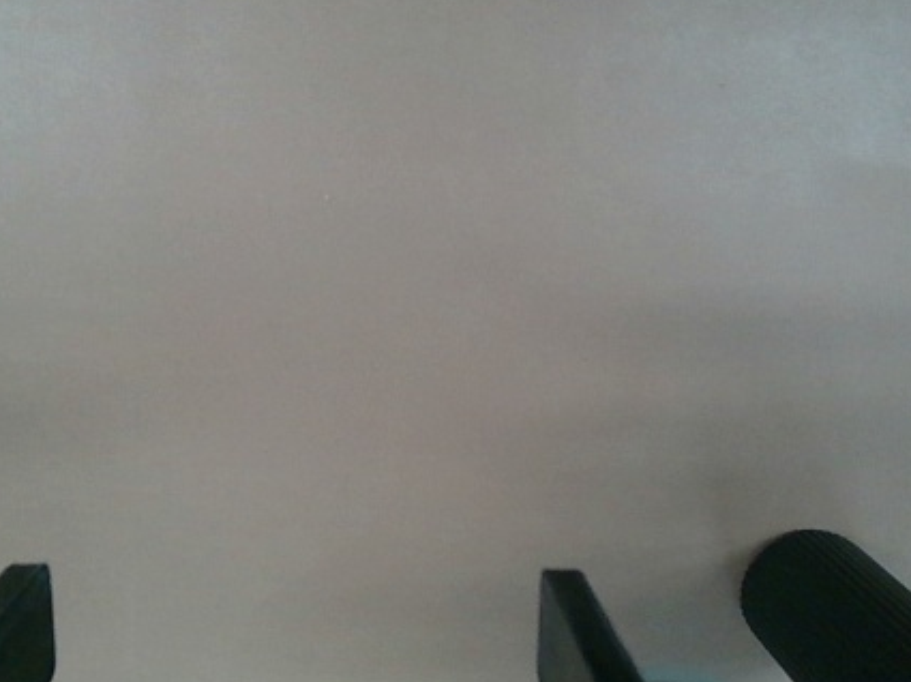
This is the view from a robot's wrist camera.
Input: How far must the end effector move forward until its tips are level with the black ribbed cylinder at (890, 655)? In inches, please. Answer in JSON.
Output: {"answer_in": 10.5}
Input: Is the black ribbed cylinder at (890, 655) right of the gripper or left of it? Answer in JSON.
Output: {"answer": "right"}
